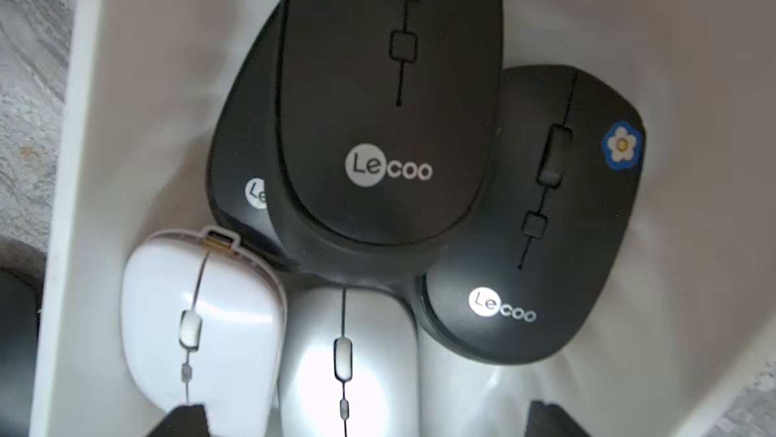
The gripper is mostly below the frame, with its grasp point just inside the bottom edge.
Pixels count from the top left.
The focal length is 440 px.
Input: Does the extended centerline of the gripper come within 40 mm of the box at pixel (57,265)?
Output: no
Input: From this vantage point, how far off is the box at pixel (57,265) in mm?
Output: approximately 114 mm
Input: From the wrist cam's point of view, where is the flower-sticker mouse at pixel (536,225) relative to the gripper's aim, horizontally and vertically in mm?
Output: right 48 mm and up 18 mm
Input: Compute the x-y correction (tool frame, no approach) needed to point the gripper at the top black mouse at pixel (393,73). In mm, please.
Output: right 4 mm and up 62 mm
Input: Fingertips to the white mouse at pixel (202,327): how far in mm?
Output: approximately 69 mm
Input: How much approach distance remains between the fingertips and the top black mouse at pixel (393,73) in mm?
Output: approximately 38 mm
